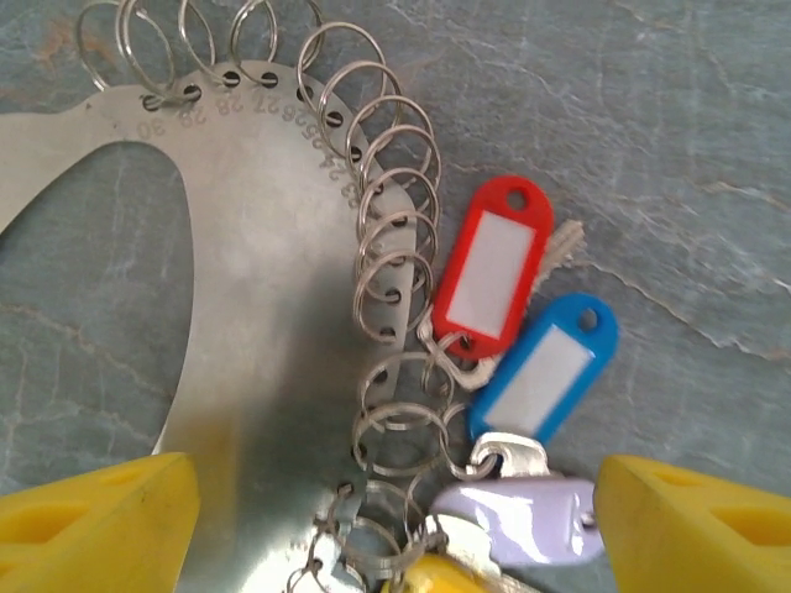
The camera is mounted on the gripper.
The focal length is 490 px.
### If you want to line up with the red-tagged key located at (507, 229), is it a left or a right move?
Right

### Along the line the hand is pointing, how far ahead of the fingertips does the red-tagged key located at (507, 229) lie?
Approx. 5.2 cm

### From the wrist camera view, how far is the blue tag located at (564, 351) from the fingertips?
Approx. 5.6 cm

### vertical gripper-frame offset to the red-tagged key located at (507, 229)?
3.3 cm up

